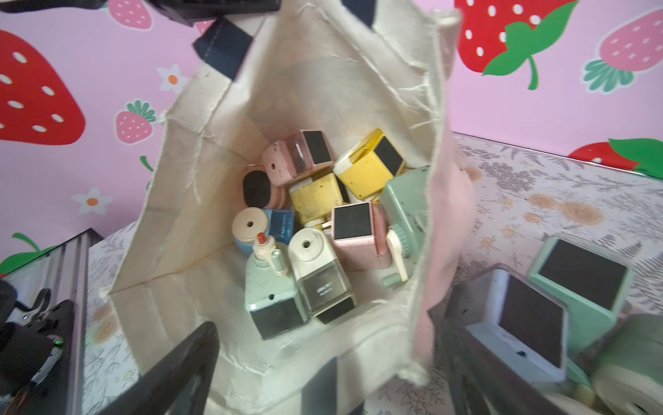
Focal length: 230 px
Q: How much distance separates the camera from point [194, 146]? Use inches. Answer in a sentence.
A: Measured from the camera, point [194, 146] is 7.6 inches away.
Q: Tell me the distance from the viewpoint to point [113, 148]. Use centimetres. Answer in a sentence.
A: Point [113, 148] appears at a camera distance of 51.3 centimetres.
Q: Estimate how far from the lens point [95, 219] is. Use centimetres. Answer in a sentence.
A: From where the picture was taken, point [95, 219] is about 54.0 centimetres away.
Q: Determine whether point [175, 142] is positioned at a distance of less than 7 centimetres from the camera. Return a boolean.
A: False
